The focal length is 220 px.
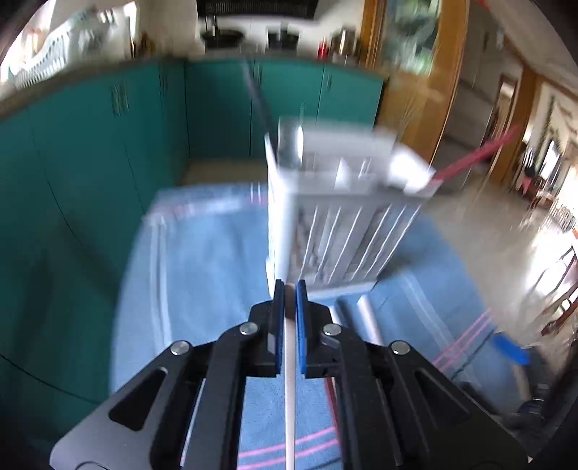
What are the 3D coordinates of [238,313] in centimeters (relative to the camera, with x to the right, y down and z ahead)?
(-5.4, 9.0, 22.1)

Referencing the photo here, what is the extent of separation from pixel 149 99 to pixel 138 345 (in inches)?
36.54

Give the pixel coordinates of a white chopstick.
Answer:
(290, 380)

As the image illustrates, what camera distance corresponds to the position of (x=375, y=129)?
1.386 m

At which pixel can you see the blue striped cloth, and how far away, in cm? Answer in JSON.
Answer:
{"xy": [202, 289], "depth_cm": 23.6}

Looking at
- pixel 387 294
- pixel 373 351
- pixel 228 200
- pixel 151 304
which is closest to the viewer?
pixel 373 351

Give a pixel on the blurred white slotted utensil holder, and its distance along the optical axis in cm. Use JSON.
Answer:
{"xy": [336, 209], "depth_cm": 15.3}

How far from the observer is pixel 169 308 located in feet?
0.692

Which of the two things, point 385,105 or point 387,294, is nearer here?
point 387,294

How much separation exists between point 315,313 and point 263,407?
0.452 ft

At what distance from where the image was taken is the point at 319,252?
18.8 centimetres

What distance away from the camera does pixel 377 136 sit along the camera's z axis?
197 millimetres

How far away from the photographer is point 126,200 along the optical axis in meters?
0.625

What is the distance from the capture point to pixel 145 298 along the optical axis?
0.697 feet

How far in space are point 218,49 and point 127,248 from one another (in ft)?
4.302

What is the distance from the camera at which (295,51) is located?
116.8cm

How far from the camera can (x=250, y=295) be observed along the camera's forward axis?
240 millimetres

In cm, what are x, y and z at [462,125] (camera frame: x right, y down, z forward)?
(131.9, -79.3, 116.6)

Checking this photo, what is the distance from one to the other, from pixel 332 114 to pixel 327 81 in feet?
0.744

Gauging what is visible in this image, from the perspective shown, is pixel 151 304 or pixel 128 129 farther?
pixel 128 129
